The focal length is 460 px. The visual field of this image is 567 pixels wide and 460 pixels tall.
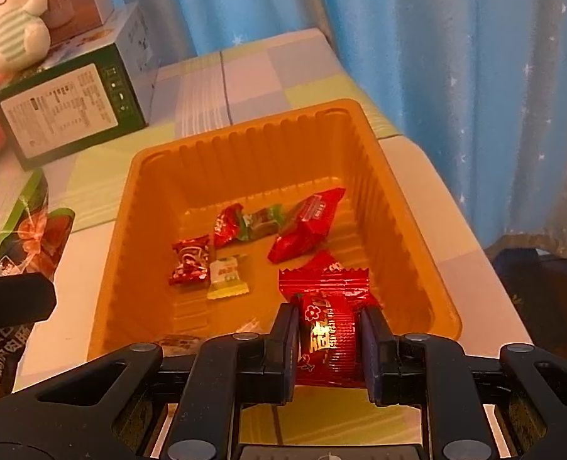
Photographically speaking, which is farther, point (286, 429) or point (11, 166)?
point (11, 166)

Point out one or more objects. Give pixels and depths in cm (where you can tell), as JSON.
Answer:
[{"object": "green box", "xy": [73, 108], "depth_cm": 57.5}, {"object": "red candy packet", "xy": [327, 310], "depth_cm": 14.1}, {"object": "orange tray", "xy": [393, 171]}]

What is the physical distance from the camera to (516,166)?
1.021 m

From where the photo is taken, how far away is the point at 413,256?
0.891 ft

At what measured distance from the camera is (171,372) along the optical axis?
89mm

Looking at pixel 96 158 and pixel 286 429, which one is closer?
pixel 286 429

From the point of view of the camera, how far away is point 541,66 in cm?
82.4

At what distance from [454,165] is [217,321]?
76.6 cm

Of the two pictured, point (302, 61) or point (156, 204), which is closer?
point (156, 204)

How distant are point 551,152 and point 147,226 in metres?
0.951

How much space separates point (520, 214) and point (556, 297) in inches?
10.16

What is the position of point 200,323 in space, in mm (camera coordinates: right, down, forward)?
(-64, 72, 355)

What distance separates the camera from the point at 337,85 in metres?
0.589

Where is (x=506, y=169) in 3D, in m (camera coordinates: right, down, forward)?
(0.526, -0.140, 1.025)

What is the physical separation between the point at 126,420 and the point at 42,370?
347 millimetres

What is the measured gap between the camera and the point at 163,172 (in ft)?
1.434

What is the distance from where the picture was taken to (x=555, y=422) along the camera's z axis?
0.058m

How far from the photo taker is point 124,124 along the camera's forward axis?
1.984 ft
